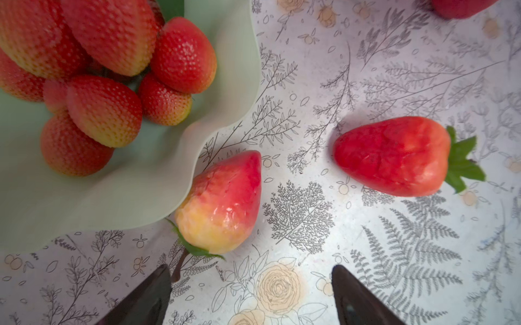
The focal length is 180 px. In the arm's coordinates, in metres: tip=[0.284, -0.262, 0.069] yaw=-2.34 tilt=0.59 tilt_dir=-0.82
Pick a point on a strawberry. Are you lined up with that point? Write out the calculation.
Strawberry: at (222, 202)
Where the gripper would land: (249, 242)
Gap right in the image: about -0.015 m
Gap up in the image: about 0.034 m
Image right, in the arm's axes = (cos(yaw), sin(yaw)) = (cos(-2.34), sin(-2.34)) = (-0.696, -0.718)
Image up, in the arm's axes = (-sin(yaw), cos(yaw)) = (0.718, -0.696)
Move = gap right * image right + gap up * image up = -0.015 * (-0.696, -0.718) + 0.034 * (0.718, -0.696) = (0.035, -0.013) m
Goal = tip + move = (0.284, -0.262) + (0.035, -0.013) = (0.319, -0.275) m
Length of the move = sqrt(0.035^2 + (-0.013)^2) = 0.037 m
Lined up (within 0.02 m)? 0.037 >= 0.02, so no
